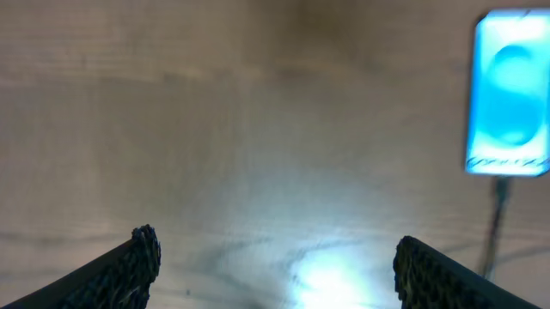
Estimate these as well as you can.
the phone separation from fingertips:
29.8 centimetres
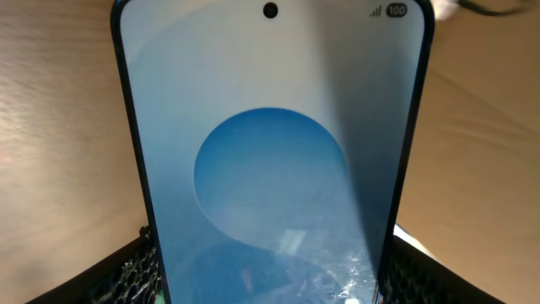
the phone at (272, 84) separation from fingertips:
5.7 centimetres
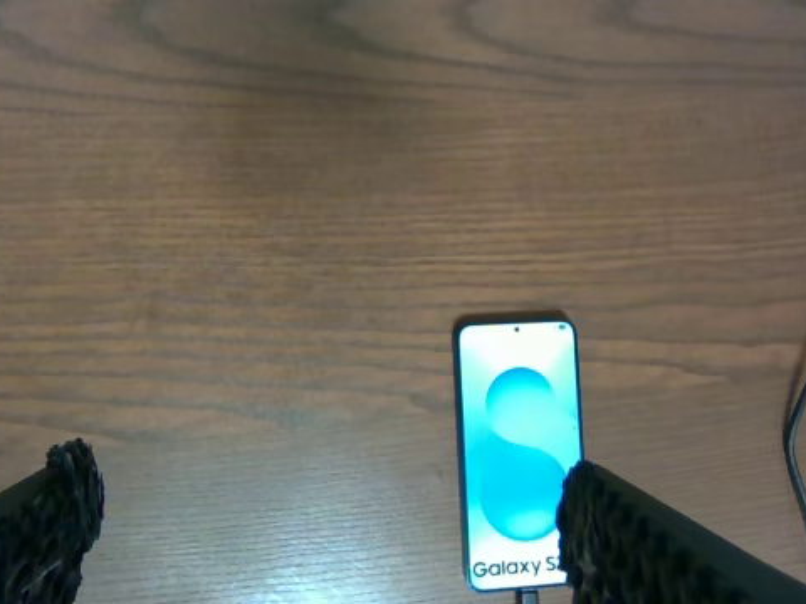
the phone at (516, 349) separation from fingertips:
25.5 centimetres
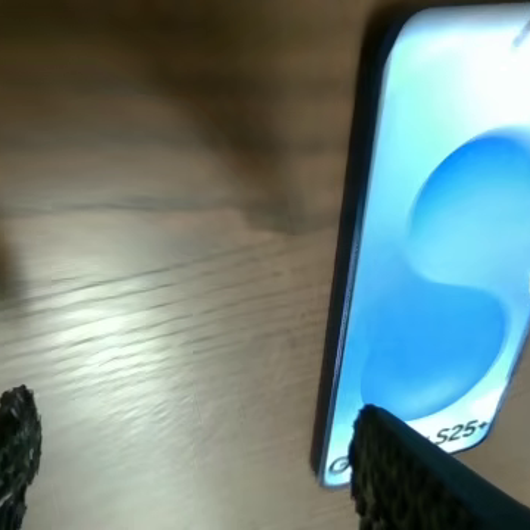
the phone separation from fingertips:
10.2 centimetres
